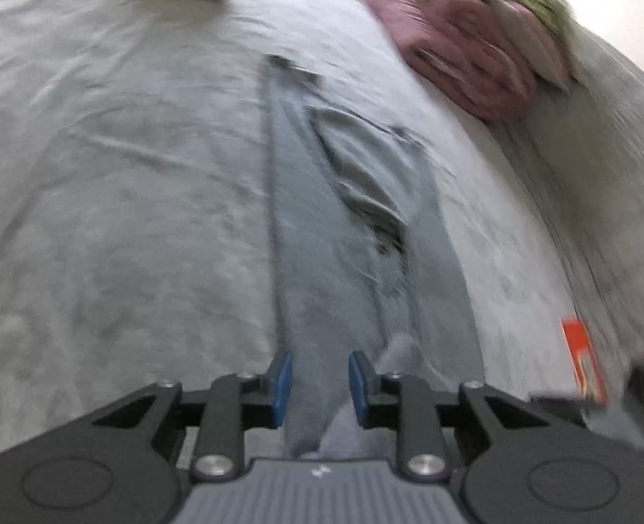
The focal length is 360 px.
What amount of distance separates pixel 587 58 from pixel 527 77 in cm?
35.5

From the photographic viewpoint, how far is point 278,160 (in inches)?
11.48

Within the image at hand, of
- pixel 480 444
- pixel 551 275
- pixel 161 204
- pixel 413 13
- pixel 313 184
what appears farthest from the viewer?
pixel 413 13

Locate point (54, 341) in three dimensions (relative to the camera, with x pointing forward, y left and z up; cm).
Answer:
(13.5, 12.7, -3.7)

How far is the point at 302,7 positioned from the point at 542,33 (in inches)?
28.79

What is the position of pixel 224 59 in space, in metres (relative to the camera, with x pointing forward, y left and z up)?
(0.340, 0.104, 0.220)

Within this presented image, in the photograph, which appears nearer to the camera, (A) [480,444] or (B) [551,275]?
(A) [480,444]

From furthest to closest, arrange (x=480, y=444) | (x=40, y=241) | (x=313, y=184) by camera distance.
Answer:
1. (x=313, y=184)
2. (x=40, y=241)
3. (x=480, y=444)

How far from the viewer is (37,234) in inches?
5.87

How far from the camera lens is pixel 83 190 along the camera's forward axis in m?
0.180

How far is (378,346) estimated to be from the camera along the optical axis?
265 mm

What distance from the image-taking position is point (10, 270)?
13.1cm

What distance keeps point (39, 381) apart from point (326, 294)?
7.50 inches

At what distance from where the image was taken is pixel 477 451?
6.6cm

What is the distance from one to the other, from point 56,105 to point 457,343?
1.297 feet

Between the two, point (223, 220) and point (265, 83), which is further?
point (265, 83)

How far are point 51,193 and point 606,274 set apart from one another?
1072 millimetres

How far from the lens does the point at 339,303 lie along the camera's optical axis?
10.22 inches

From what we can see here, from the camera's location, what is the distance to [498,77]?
0.942 meters

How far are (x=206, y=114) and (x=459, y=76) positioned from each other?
0.922 metres

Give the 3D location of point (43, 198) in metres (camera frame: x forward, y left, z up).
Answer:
(0.159, 0.157, 0.038)

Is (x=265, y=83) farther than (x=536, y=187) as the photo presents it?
No

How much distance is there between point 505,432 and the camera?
62 mm
